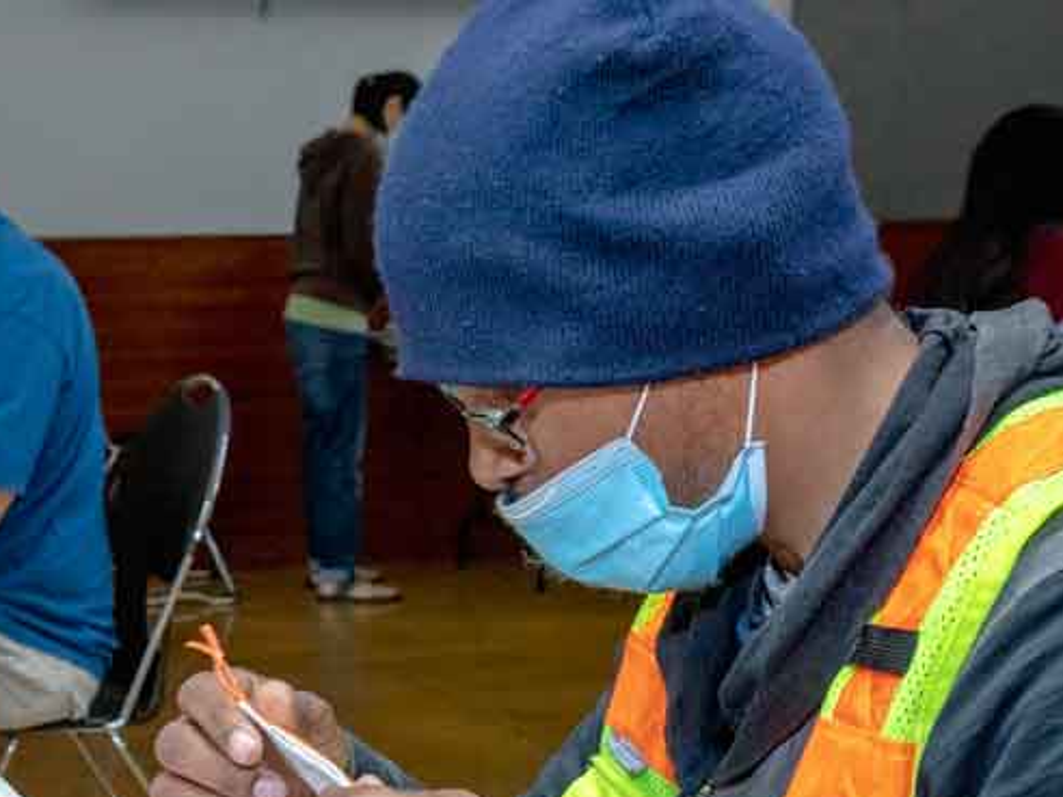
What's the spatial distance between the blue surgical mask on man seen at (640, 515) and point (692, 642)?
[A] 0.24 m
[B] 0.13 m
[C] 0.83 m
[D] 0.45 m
B
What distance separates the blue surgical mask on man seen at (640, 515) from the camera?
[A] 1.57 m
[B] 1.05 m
A
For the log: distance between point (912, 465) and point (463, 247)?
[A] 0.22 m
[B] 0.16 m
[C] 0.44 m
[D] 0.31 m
A
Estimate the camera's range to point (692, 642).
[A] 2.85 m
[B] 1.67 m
B
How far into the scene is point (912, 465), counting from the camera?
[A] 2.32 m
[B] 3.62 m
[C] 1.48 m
C
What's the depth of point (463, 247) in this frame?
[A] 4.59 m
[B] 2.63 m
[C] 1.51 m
C
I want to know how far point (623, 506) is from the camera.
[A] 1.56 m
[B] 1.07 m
A
